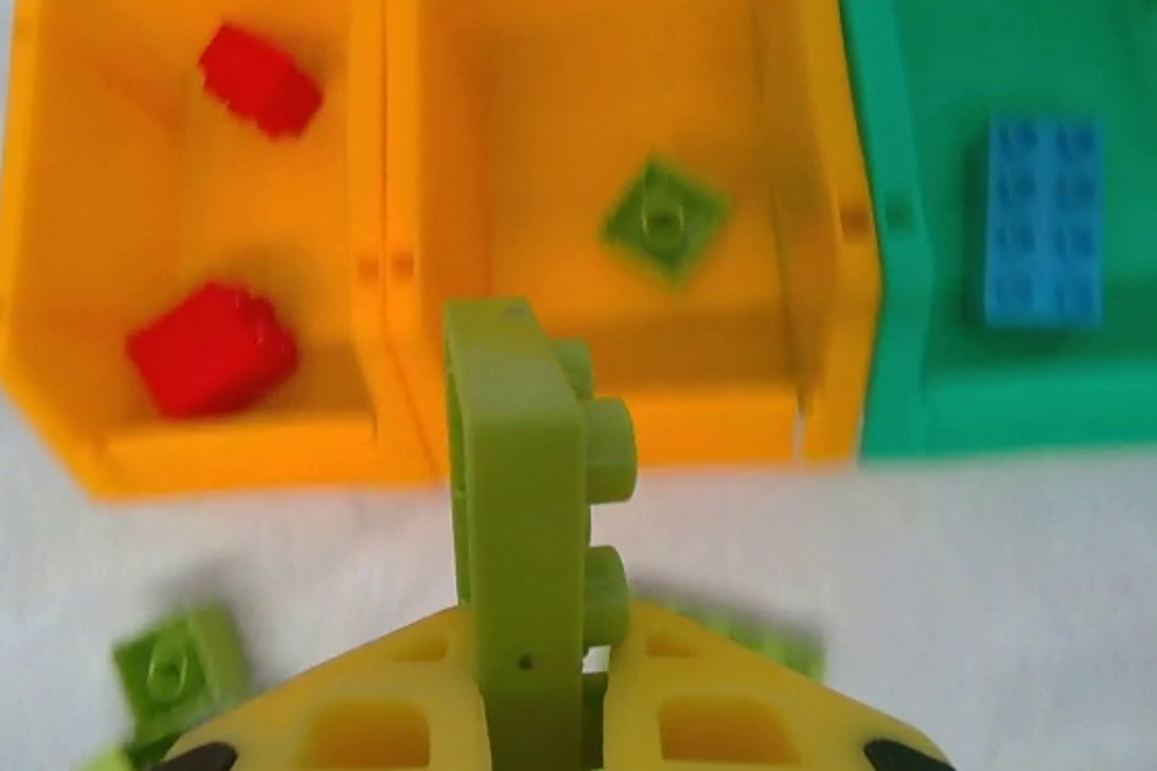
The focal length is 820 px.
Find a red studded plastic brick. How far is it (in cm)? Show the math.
Position in the image: (216, 353)
Edge pixels: (152, 395), (274, 313)
Span in pixels = sqrt((274 - 152)^2 + (395 - 313)^2) = 147 px
Physical span ≈ 4.7 cm
Depth = focal length * physical span / span in pixels = 820 * 4.7 / 147 = 26.2 cm
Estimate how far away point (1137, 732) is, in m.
0.231
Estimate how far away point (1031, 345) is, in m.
0.252
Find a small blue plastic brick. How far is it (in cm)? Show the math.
Position in the image: (1046, 158)
Edge pixels: (1043, 117), (1043, 328)
Span in pixels = 328 - 117 = 211 px
Physical span ≈ 6.4 cm
Depth = focal length * physical span / span in pixels = 820 * 6.4 / 211 = 24.9 cm
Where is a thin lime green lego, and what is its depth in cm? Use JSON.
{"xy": [544, 448], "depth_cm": 6.1}
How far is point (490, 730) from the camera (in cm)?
6.7
